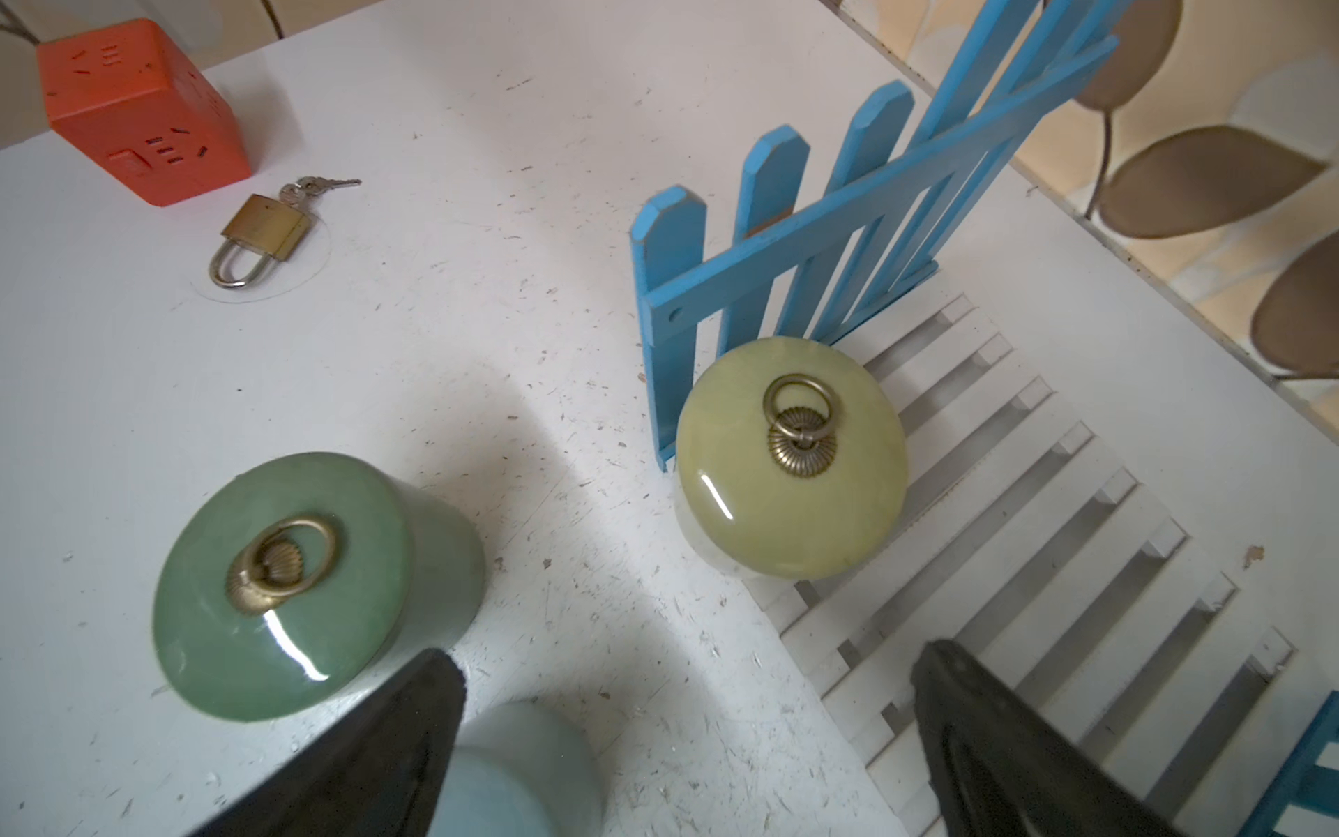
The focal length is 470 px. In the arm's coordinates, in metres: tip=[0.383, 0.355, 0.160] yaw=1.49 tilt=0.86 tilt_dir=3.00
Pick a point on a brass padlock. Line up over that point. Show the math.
Brass padlock: pixel (267, 228)
Going straight down, the gripper lands at: (659, 641)
Error right in the picture ~ -0.246 m
Error up in the picture ~ 0.211 m
Picture right, in the arm's axes = (cos(yaw), sin(yaw)) = (cos(1.49), sin(1.49)) = (0.081, 0.997)
Picture up, in the arm's axes = (-sin(yaw), cos(yaw)) = (-0.997, 0.081)
Move = error right * picture right + error up * picture up = -0.246 * (0.081, 0.997) + 0.211 * (-0.997, 0.081) = (-0.230, -0.228) m
New position = tip + move = (0.383, 0.355) + (-0.230, -0.228) = (0.153, 0.127) m
Distance to move = sqrt((-0.230)**2 + (-0.228)**2) = 0.324 m
Lined up before the move (within 0.02 m)? 0.324 >= 0.02, so no
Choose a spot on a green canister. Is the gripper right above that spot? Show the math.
Green canister: pixel (323, 568)
Going straight down, the gripper lands at: (659, 641)
Error right in the picture ~ -0.110 m
Error up in the picture ~ 0.022 m
Picture right, in the arm's axes = (cos(yaw), sin(yaw)) = (cos(1.49), sin(1.49)) = (0.081, 0.997)
Picture up, in the arm's axes = (-sin(yaw), cos(yaw)) = (-0.997, 0.081)
Move = error right * picture right + error up * picture up = -0.110 * (0.081, 0.997) + 0.022 * (-0.997, 0.081) = (-0.031, -0.108) m
New position = tip + move = (0.383, 0.355) + (-0.031, -0.108) = (0.352, 0.247) m
Distance to move = sqrt((-0.031)**2 + (-0.108)**2) = 0.112 m
Lined up (within 0.02 m)? 0.112 >= 0.02, so no
